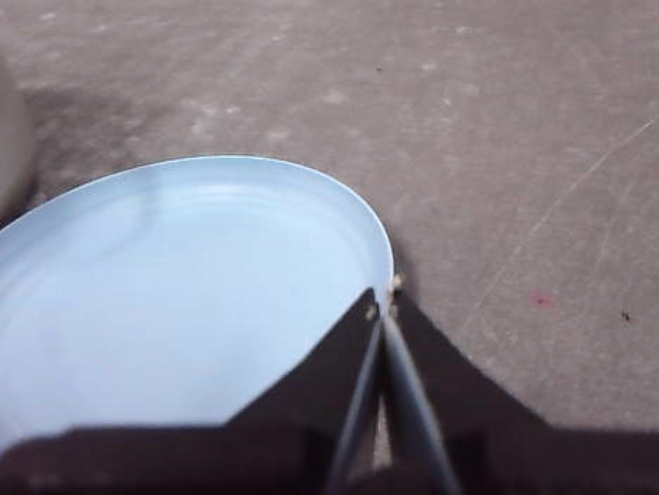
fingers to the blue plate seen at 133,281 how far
22 centimetres.
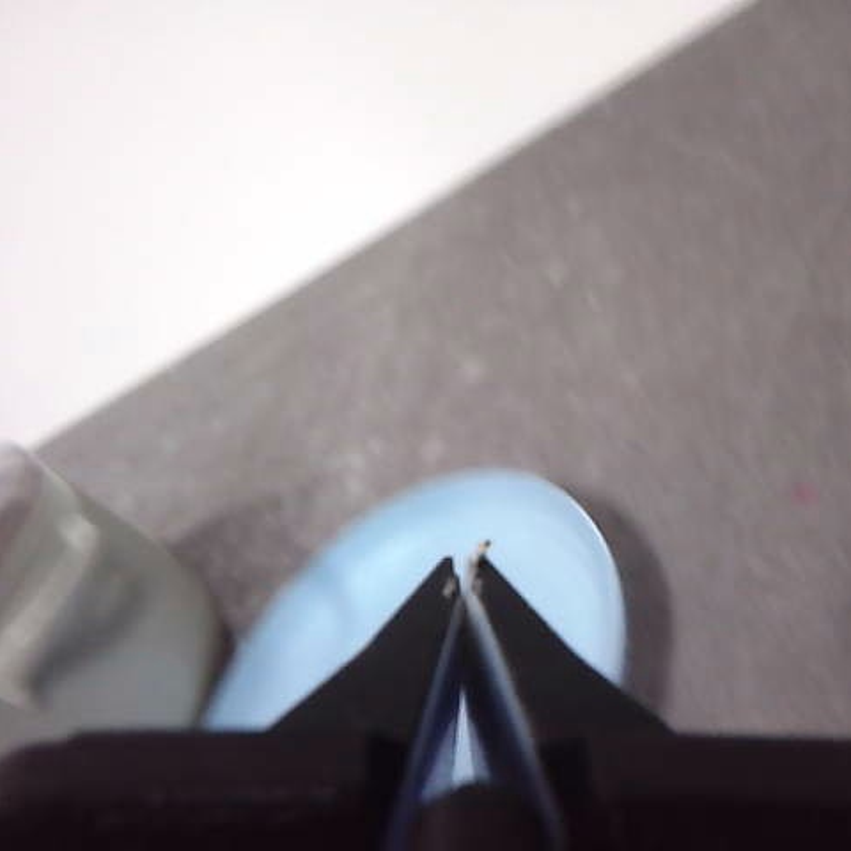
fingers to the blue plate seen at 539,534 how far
21 centimetres.
